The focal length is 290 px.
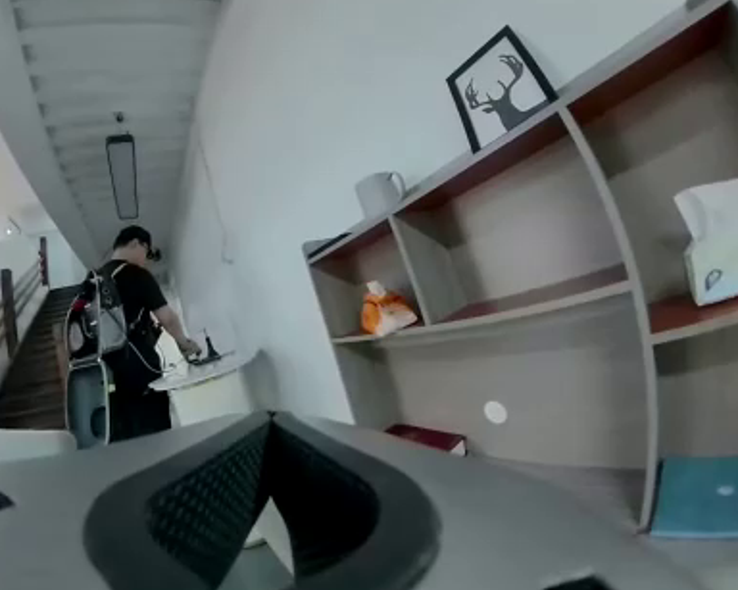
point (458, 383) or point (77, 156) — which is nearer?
point (458, 383)

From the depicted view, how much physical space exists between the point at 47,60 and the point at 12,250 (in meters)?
3.730

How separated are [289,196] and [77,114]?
187.2cm

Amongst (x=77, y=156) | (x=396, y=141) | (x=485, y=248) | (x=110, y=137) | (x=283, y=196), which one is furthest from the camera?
(x=77, y=156)

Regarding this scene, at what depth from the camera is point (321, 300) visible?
0.746 meters

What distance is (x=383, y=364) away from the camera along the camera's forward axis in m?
0.810

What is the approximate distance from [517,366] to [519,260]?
7.64 inches

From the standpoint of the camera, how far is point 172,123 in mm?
1703

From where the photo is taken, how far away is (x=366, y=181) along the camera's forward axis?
0.572 metres

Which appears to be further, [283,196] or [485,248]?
[283,196]

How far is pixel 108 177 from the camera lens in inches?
72.33

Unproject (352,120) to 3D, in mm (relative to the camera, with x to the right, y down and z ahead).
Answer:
(-22, -449, 686)

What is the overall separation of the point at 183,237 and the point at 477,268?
115.48 inches

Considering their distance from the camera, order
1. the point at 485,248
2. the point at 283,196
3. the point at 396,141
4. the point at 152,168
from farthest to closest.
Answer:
the point at 152,168 > the point at 283,196 > the point at 396,141 > the point at 485,248

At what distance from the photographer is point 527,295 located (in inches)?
18.58

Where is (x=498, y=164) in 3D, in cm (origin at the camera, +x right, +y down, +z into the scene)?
(20.8, -19.4, 43.1)

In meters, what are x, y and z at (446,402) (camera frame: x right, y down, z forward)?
(0.188, 0.249, 0.686)

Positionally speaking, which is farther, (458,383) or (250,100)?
(250,100)

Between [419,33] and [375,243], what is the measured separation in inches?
19.19

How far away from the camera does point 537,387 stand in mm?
528

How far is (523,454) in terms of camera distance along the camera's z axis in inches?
22.11

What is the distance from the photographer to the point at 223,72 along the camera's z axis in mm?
1157

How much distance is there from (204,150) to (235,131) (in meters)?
0.616
